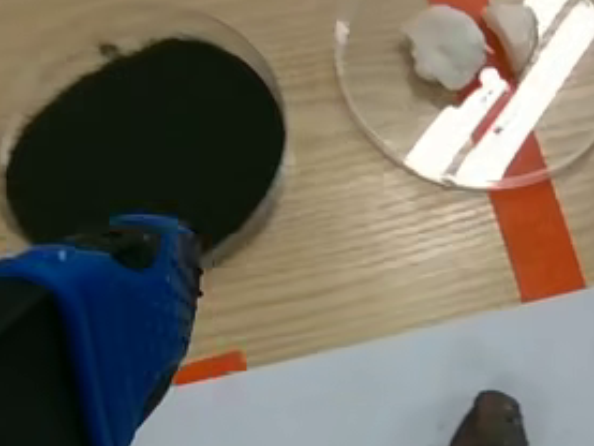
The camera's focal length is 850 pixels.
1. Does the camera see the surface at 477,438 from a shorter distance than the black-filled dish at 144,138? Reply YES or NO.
YES.
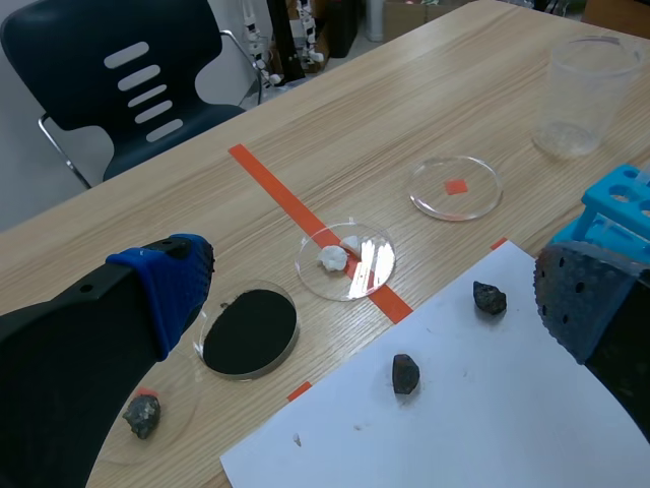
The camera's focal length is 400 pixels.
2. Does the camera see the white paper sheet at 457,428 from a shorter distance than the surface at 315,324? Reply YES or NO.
YES.
